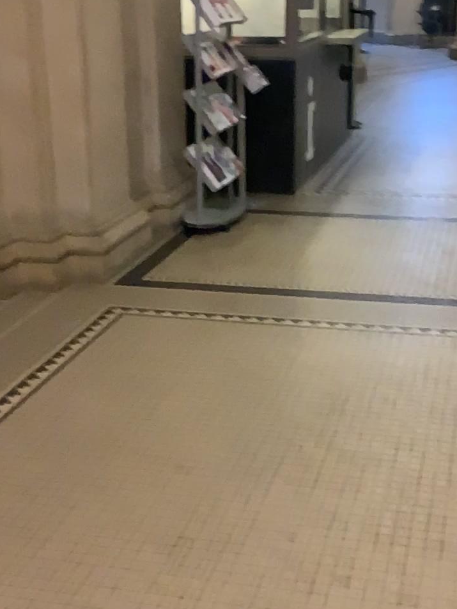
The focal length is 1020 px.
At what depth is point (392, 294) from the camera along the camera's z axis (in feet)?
15.7

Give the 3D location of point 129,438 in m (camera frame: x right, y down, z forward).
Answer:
(-0.33, 0.44, 3.39)

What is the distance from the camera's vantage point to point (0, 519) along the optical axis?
290 centimetres

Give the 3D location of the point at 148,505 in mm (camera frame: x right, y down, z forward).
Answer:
(-230, 579, 2960)

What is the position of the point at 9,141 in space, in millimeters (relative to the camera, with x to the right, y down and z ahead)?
(-1038, -776, 4845)

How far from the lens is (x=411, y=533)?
110 inches

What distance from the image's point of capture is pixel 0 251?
4960 mm

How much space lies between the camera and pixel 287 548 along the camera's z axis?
8.96 ft

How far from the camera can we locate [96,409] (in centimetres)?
362

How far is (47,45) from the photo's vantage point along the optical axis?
4.83 m

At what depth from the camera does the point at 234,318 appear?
4.56 metres

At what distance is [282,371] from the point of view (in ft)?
12.9
